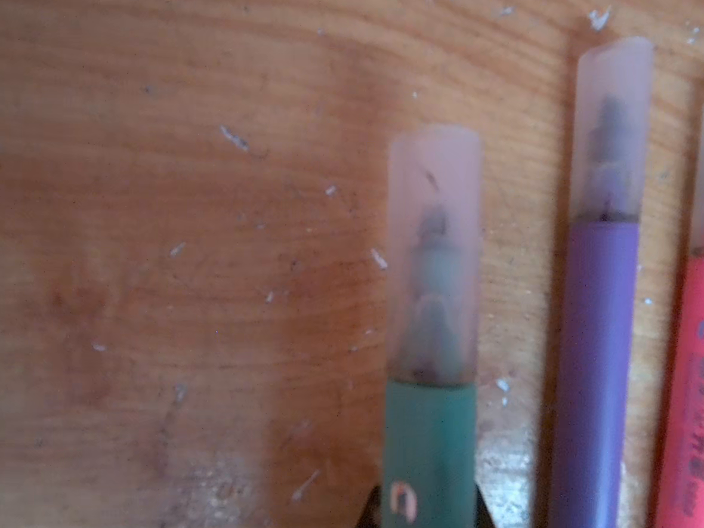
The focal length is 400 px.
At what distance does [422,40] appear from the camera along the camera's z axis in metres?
0.091

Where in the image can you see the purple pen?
(593,396)

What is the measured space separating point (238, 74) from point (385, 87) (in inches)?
1.24

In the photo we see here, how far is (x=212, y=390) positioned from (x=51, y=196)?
0.050 m

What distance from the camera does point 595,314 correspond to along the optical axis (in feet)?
0.267

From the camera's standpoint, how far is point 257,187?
3.69 inches

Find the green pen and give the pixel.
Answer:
[429,459]

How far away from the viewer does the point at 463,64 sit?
9.1 cm

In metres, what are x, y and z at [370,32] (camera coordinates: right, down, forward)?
(0.005, -0.048, 0.091)

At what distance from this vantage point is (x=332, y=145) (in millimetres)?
93

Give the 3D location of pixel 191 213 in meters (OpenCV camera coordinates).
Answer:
(-0.034, -0.010, 0.094)

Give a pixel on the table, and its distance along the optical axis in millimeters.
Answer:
(82,243), 95 millimeters

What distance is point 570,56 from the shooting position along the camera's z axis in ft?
0.295

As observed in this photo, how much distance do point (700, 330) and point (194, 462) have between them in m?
0.121

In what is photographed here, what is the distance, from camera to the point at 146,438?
97 mm

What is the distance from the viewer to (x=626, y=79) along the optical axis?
0.266 ft

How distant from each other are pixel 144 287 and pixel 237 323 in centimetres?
2.0

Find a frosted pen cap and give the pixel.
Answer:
(434, 243)
